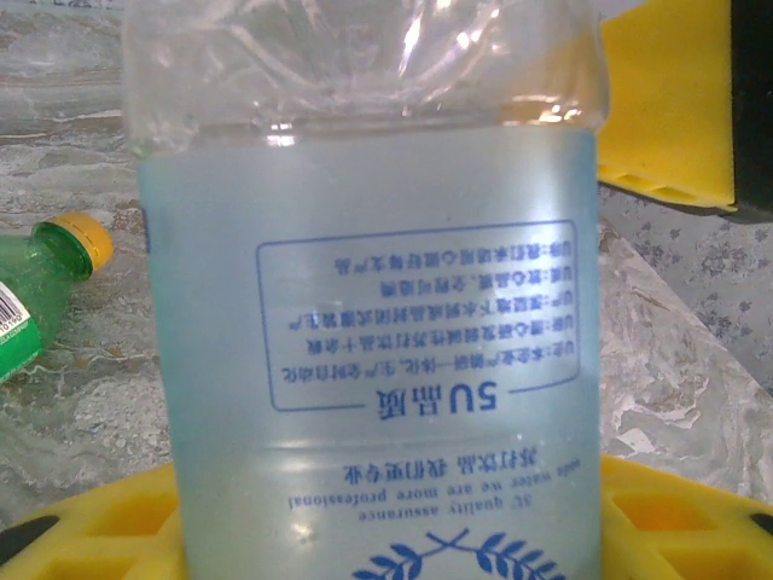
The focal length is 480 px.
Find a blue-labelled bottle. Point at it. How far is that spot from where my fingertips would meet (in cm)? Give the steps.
Where the fingertips would meet: pixel (399, 469), depth: about 9.3 cm
Blue-labelled bottle: pixel (368, 169), depth: about 4.7 cm
Forward = object depth - fingertip depth = 4.7 - 9.3 = -4.6 cm
Right of the fingertips: about -0.4 cm
Down from the fingertips: about -4.7 cm
Total distance = sqrt(forward^2 + right^2 + down^2) = sqrt((-4.6)^2 + (-0.4)^2 + (-4.7)^2) = 6.6 cm
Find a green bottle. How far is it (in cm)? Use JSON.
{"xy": [68, 247], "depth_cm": 22.1}
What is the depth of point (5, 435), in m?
0.196
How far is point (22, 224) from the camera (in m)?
0.249
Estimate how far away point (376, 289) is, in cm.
4.7
